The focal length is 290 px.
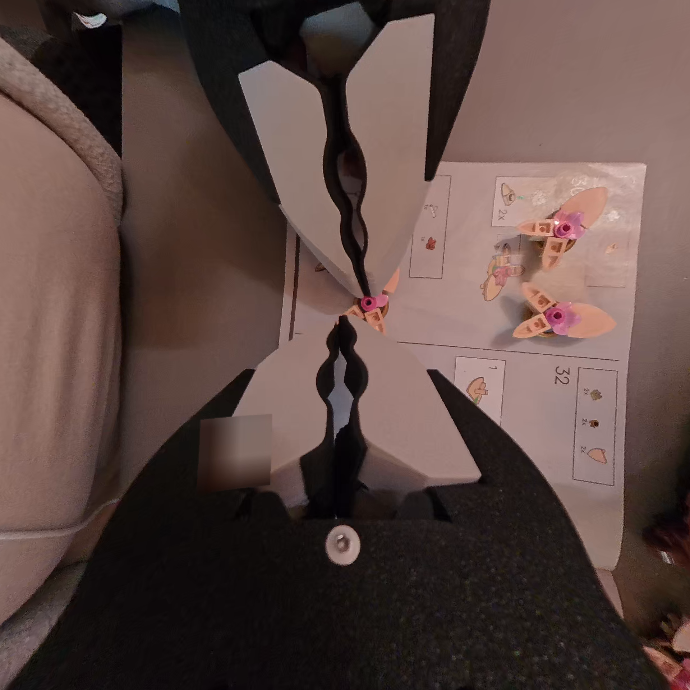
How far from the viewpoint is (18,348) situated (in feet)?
0.346

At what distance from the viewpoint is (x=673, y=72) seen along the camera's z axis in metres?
0.141

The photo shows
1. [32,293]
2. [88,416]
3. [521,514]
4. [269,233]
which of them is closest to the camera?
[521,514]

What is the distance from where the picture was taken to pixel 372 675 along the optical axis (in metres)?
0.037

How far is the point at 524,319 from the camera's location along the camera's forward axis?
148 millimetres

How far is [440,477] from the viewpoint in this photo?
64 mm

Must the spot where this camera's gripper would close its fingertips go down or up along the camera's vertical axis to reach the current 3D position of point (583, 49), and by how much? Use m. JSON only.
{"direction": "up", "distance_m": 0.140}

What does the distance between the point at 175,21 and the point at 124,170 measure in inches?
3.82

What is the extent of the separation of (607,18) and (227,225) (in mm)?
225

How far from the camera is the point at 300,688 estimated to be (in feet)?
0.119

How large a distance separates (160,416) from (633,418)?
25.3 cm

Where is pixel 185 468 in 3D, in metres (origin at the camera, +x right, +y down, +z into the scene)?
(-0.036, 0.028, 0.066)

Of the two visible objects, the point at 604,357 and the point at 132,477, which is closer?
the point at 604,357

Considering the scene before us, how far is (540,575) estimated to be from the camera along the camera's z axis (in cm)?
4.6

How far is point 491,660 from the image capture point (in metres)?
0.038

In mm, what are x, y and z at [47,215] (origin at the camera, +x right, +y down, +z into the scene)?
(-120, -52, 116)

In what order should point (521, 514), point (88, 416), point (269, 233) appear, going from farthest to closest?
point (269, 233) > point (88, 416) > point (521, 514)

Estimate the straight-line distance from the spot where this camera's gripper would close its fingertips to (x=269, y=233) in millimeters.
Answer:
74

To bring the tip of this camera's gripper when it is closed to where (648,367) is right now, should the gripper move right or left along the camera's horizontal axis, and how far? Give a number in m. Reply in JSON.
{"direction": "right", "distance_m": 0.148}

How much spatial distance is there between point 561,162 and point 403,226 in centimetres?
10.5

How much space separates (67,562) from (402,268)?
10.65 inches

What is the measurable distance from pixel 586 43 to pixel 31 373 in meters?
0.294

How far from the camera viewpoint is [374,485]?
0.234ft

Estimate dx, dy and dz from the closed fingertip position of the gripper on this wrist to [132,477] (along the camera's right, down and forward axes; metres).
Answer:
(-0.128, 0.091, 0.033)

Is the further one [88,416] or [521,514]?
[88,416]

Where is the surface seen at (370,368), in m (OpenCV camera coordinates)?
(0.008, 0.008, 0.096)

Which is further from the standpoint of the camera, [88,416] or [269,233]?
[269,233]
